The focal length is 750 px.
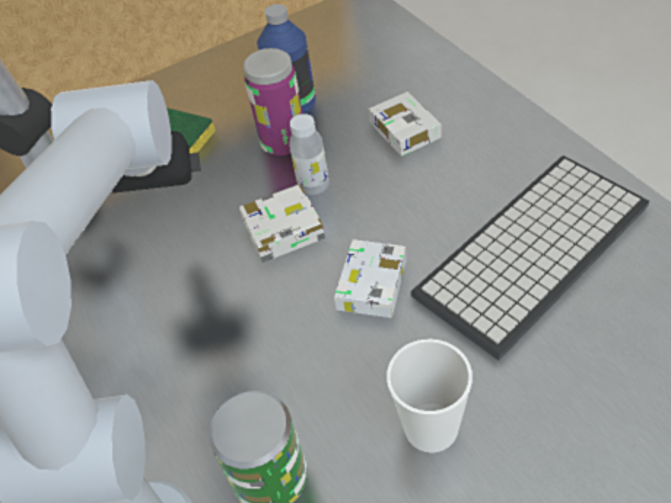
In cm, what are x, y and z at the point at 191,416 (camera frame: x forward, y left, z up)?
(81.9, 15.2, -17.5)

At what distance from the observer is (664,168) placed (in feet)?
6.134

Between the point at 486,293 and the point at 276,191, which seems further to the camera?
the point at 276,191

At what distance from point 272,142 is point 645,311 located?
53.0 centimetres

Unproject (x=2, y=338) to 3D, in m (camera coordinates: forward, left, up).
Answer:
(0.445, 0.190, -0.050)

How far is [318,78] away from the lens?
1.172m

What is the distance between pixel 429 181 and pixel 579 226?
208 mm

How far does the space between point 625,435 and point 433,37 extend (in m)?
0.717

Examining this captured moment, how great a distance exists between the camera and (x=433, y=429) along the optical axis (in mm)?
706

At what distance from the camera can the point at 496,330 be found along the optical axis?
822 mm

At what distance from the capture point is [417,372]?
29.62 inches

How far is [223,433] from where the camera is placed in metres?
0.679

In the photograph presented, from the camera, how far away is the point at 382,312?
2.835ft

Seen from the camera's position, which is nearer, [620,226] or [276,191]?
[620,226]

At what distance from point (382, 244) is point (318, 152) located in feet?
0.498

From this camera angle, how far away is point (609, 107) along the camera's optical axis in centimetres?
203.8
